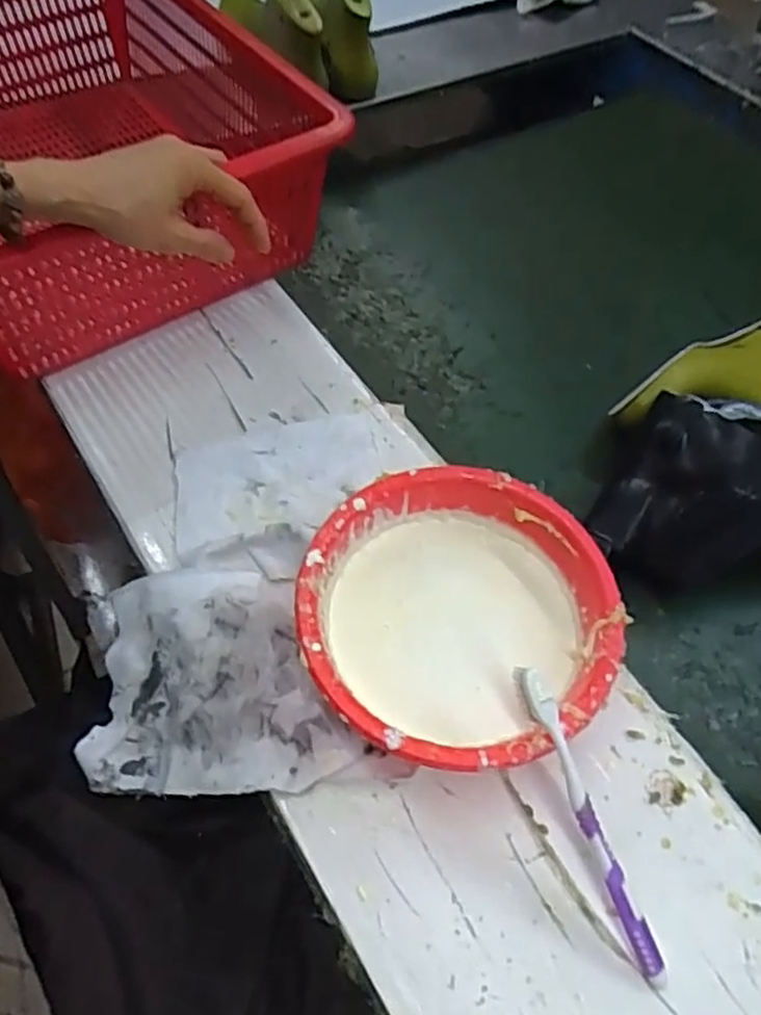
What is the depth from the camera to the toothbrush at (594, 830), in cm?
38.4
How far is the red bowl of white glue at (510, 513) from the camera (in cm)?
45.5
